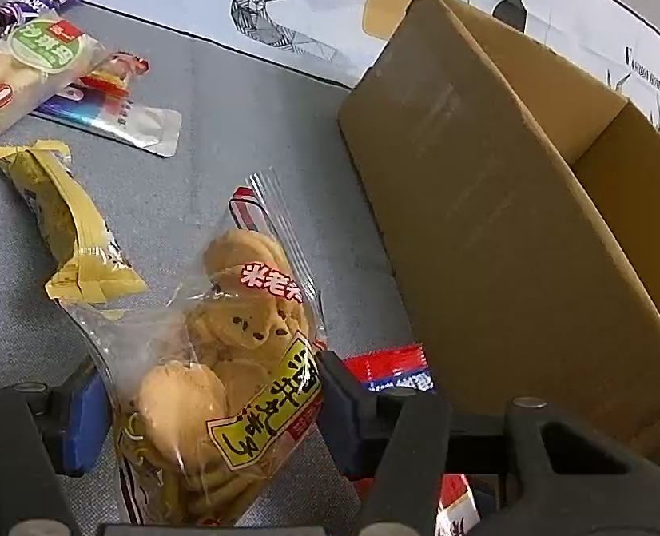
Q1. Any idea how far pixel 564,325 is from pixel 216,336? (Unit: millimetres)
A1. They're about 180 millimetres apart.

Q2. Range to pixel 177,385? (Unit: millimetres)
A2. Roughly 132 millimetres from the viewpoint.

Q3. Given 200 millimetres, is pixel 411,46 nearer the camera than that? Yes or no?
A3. No

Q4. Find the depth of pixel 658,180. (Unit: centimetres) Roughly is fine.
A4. About 50 centimetres from the camera.

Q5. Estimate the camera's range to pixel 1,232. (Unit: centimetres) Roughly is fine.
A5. It's roughly 24 centimetres from the lens.

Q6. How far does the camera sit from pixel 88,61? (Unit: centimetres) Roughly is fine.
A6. I'd say 30 centimetres.

